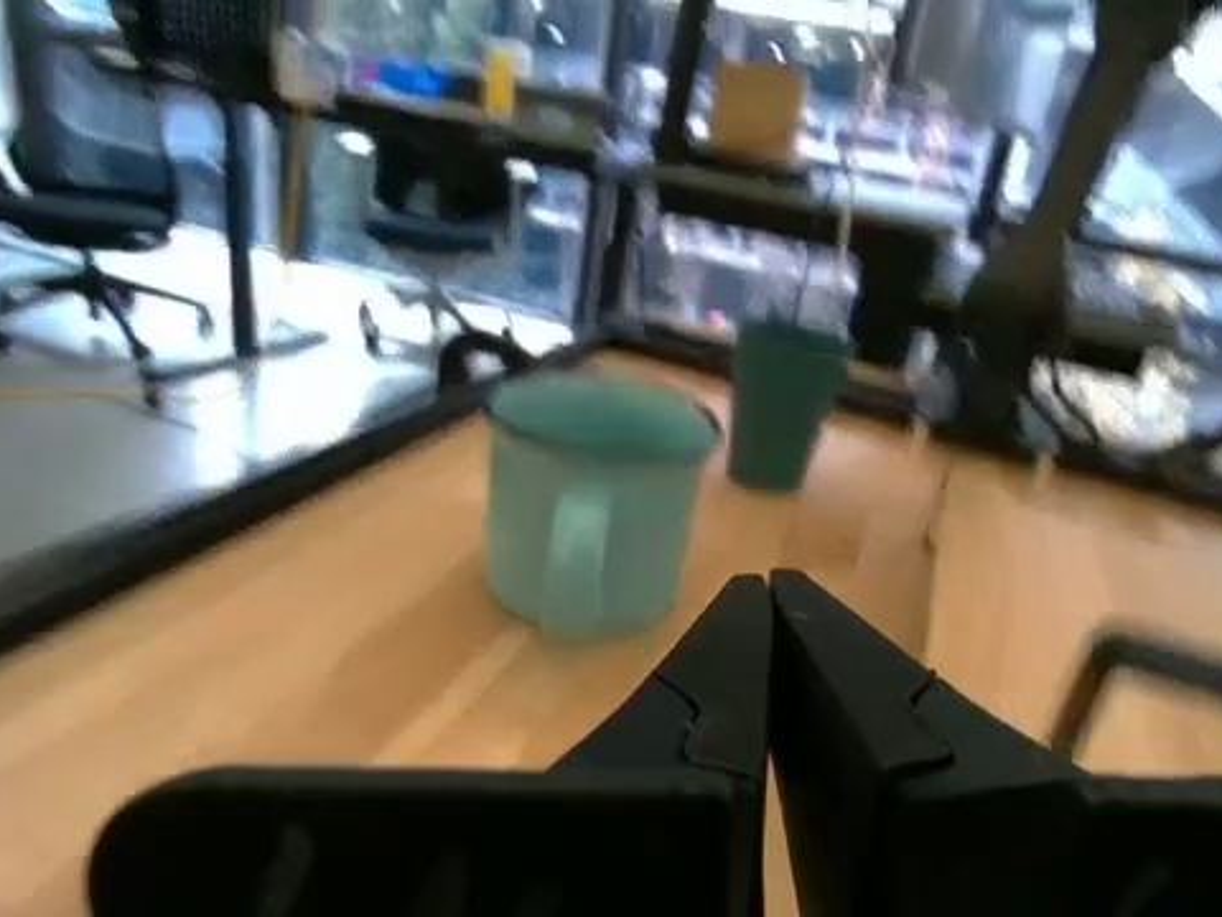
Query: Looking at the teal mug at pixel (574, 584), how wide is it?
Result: Around 9.2 centimetres across.
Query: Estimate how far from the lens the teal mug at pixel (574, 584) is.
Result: I'd say 32.7 centimetres.
